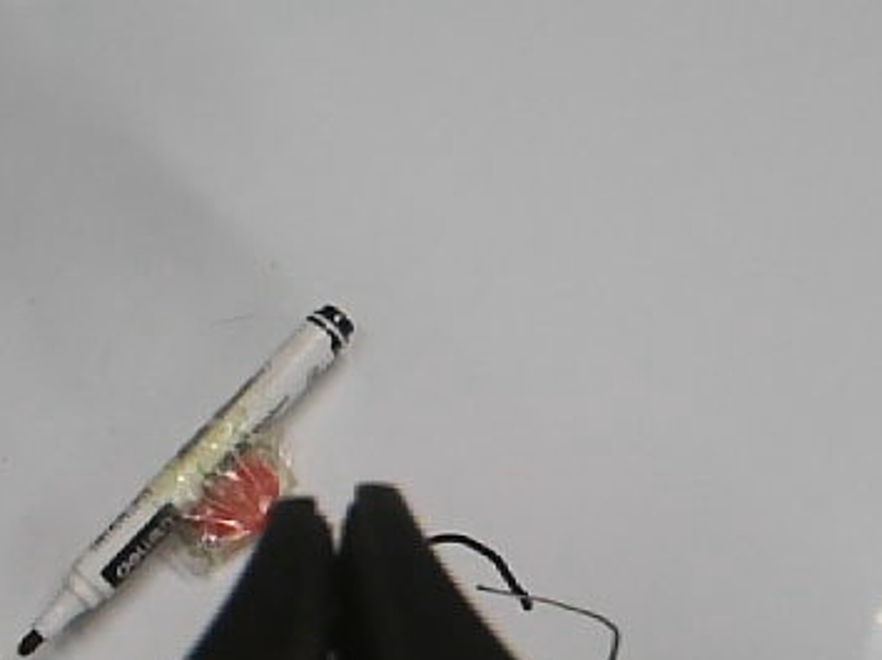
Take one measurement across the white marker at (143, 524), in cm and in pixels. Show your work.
True span ≈ 14.1 cm
Endpoints: (21, 653), (343, 314)
Span in the image = √((343 − 21)² + (653 − 314)²) = 468 px
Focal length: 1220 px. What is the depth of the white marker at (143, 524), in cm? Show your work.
Depth = focal length × true span ÷ span in the image = 1220 × 14.1 ÷ 468 = 36.8 cm
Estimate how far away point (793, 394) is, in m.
0.363
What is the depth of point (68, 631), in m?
0.371
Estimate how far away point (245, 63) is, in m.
0.495
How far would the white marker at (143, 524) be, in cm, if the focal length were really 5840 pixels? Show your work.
Depth = focal length × true span ÷ span in the image = 5840 × 14.1 ÷ 468 = 175.9 cm
